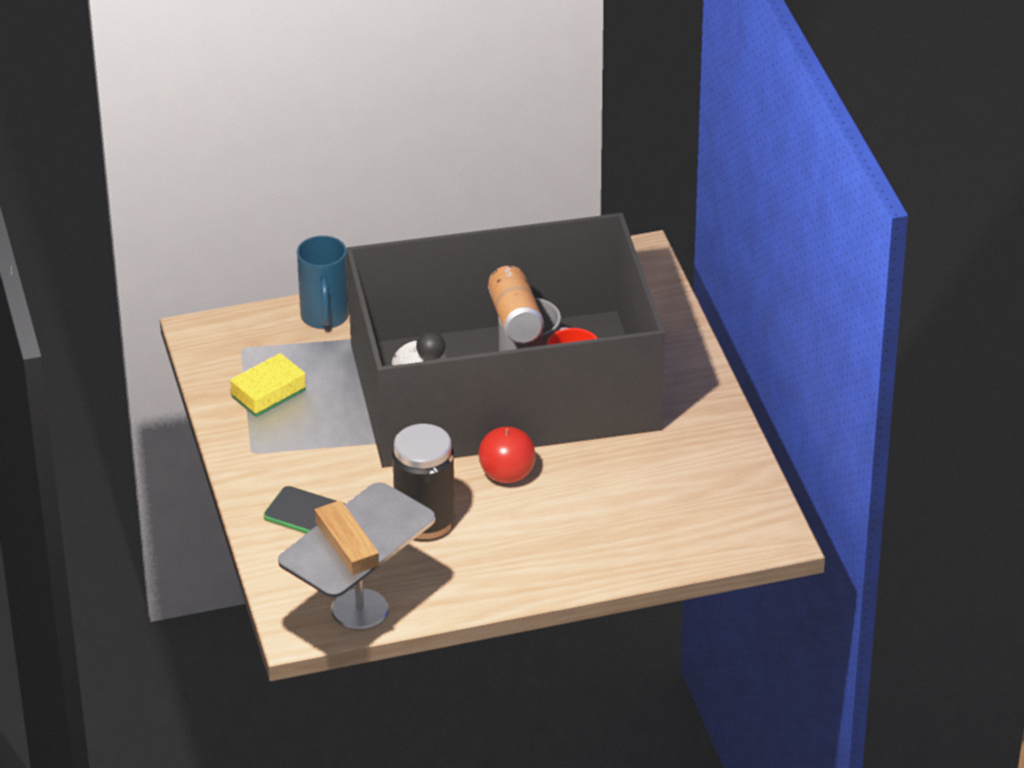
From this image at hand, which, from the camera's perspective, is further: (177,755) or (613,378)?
(177,755)

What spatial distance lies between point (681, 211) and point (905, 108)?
539 millimetres

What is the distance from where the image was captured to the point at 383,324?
5.008m

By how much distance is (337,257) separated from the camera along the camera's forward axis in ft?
16.549

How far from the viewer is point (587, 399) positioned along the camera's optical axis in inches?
189.99

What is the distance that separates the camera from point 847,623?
190.66 inches

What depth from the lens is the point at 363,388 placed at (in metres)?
4.934

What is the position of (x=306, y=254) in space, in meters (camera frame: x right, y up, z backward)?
(-0.283, 0.178, -5.037)

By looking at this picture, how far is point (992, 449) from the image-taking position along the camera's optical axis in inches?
245.04

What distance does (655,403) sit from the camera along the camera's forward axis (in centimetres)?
485.4

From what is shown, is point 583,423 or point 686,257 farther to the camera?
point 686,257

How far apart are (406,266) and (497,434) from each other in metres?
0.307

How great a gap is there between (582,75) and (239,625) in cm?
111.3

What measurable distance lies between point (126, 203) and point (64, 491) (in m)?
0.925

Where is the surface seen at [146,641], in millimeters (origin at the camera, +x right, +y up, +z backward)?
(-588, -414, -5884)

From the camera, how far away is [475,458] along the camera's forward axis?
484.8 centimetres

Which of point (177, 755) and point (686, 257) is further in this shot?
point (686, 257)
